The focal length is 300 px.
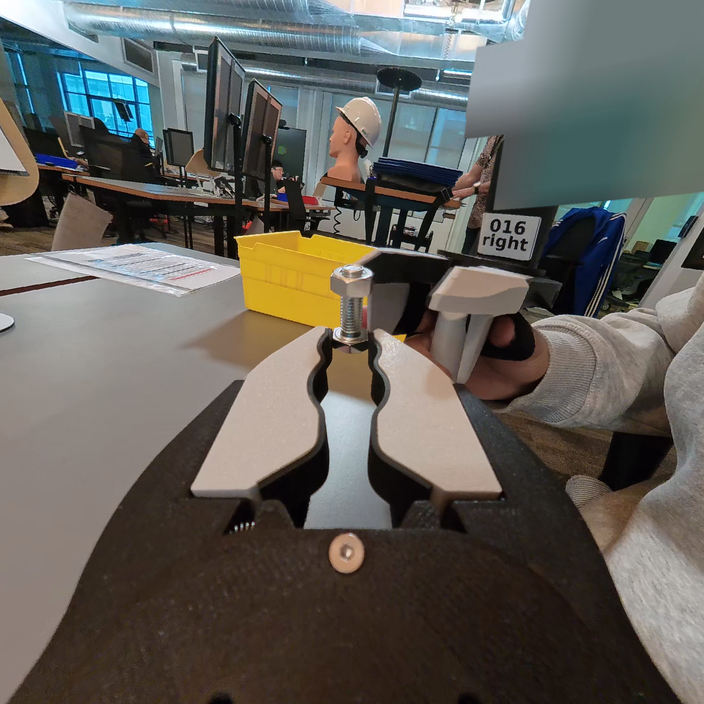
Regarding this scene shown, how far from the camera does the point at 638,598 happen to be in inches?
5.93

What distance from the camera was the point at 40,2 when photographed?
443.1 cm

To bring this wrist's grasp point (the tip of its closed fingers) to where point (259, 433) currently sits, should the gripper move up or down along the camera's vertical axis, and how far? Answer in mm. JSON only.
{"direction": "down", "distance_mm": 30}

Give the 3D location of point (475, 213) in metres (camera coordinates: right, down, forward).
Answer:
(1.116, -1.256, 2.681)

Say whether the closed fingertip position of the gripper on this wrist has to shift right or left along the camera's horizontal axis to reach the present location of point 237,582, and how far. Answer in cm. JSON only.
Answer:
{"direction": "left", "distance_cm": 1.7}

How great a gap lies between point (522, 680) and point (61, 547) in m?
0.205

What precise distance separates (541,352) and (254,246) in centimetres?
35.0

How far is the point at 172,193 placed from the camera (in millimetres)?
1971

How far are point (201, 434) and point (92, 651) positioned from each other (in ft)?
0.135

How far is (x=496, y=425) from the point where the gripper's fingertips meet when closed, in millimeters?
82

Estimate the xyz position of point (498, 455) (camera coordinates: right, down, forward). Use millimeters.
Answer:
(35, 25, 71)

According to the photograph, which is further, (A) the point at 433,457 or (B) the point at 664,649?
(B) the point at 664,649

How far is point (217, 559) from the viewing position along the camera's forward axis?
0.049 m

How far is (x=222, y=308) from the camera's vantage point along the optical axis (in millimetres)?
442

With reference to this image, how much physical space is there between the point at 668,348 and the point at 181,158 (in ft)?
12.603

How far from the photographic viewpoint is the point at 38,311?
1.133 feet

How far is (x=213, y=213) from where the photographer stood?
7.785 ft

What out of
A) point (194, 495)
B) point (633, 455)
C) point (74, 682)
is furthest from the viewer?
point (633, 455)

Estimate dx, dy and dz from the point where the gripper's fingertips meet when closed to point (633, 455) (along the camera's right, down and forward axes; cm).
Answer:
(29.5, 11.7, 16.4)

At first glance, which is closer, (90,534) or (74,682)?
(74,682)

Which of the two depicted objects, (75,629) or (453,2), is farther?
(453,2)

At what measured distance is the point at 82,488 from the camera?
0.173 meters

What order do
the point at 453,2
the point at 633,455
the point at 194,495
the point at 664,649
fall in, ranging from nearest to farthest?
the point at 194,495 < the point at 664,649 < the point at 633,455 < the point at 453,2

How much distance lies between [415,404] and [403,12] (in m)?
4.995

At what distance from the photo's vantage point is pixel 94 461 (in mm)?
189

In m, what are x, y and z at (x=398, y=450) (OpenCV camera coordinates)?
(0.011, 0.024, 0.072)

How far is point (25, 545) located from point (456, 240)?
522.0 centimetres
